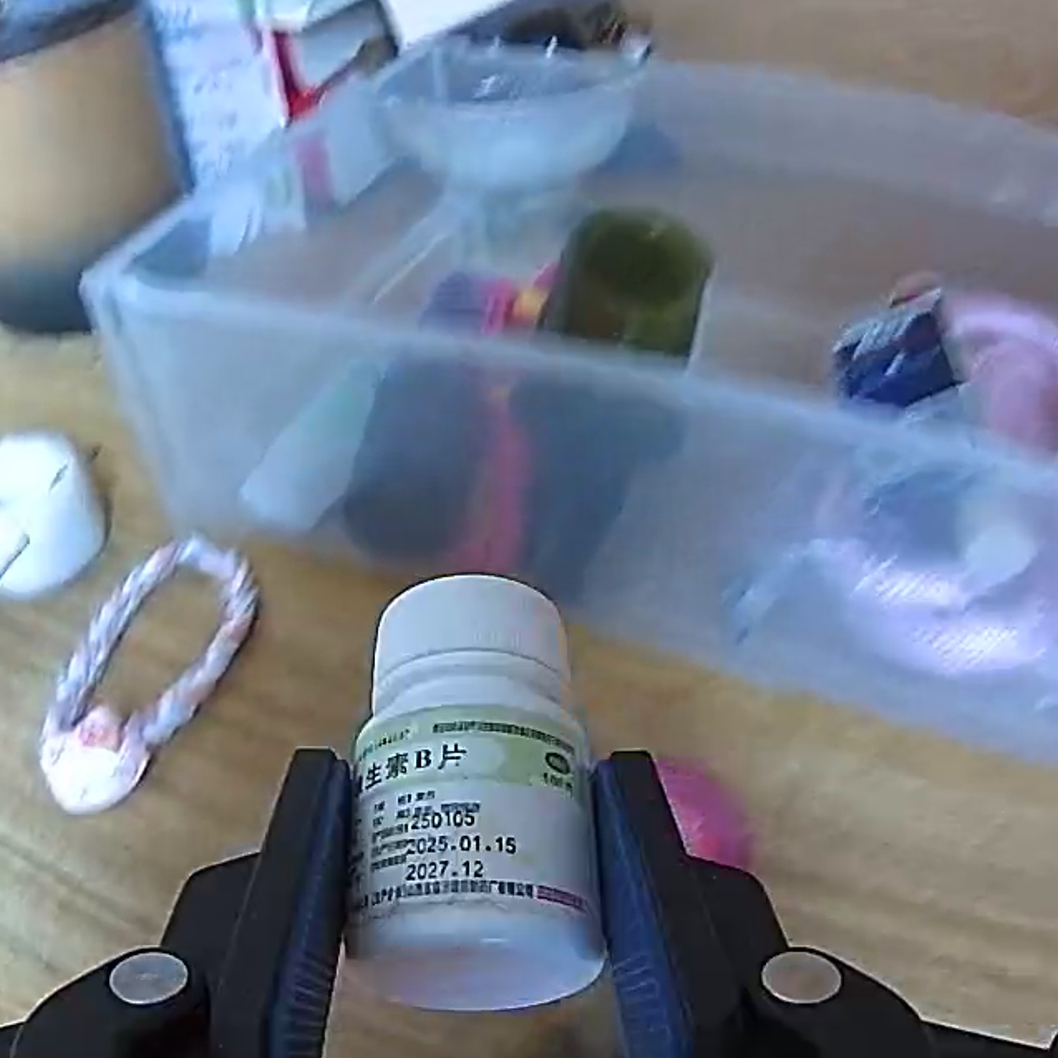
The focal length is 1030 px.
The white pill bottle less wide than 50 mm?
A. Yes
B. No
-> A
